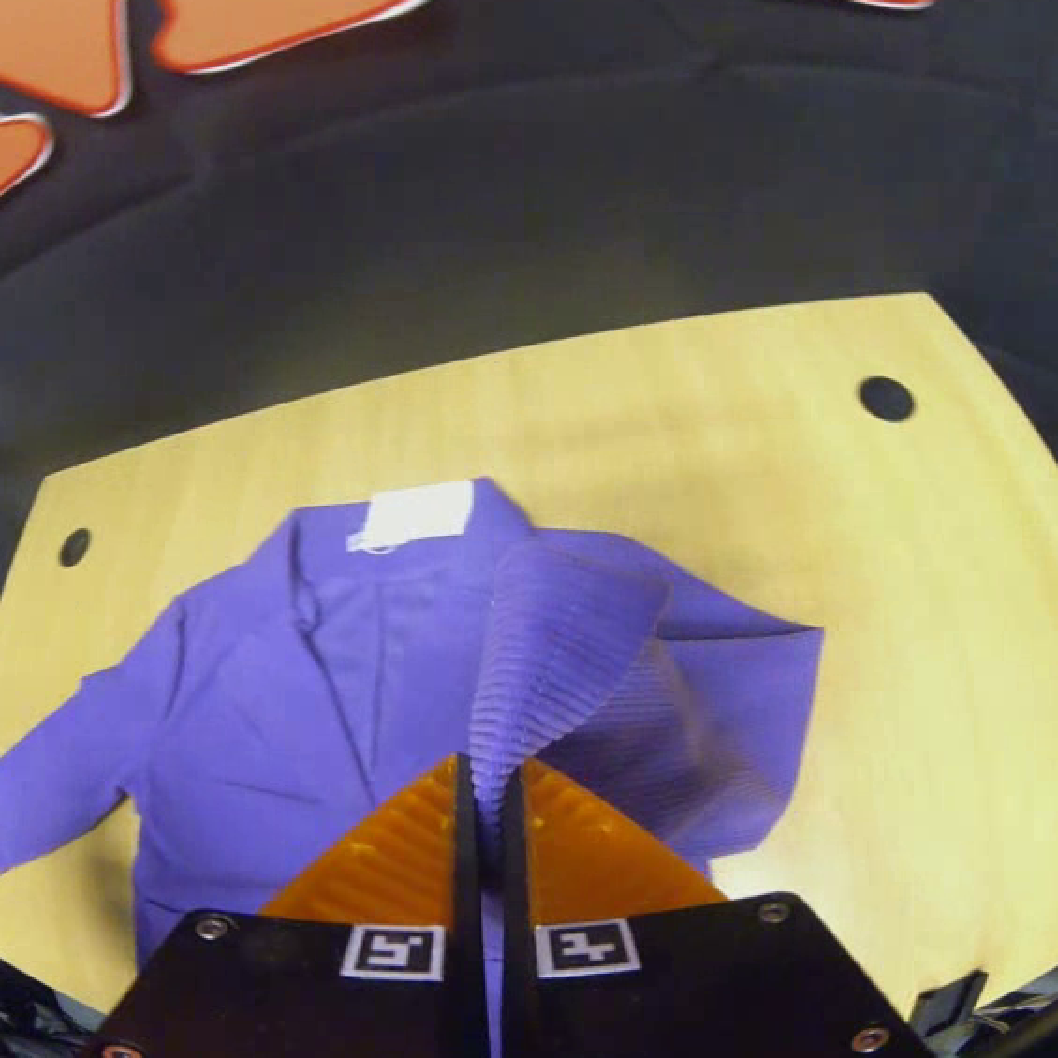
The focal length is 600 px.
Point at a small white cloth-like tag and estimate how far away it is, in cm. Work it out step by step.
Location: (412, 515)
Edge pixels: (362, 527), (472, 505)
Apparent size = √((472 - 362)² + (527 - 505)²) = 112 px
True size ≈ 9.2 cm
Depth = focal length × true size / apparent size = 600 × 9.2 / 112 = 49.3 cm
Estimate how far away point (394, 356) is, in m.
0.55
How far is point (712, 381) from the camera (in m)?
0.49
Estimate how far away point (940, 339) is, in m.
0.44
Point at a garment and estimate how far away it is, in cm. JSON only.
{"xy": [276, 721], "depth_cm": 38.8}
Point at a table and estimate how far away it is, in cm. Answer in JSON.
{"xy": [954, 646], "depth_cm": 30.0}
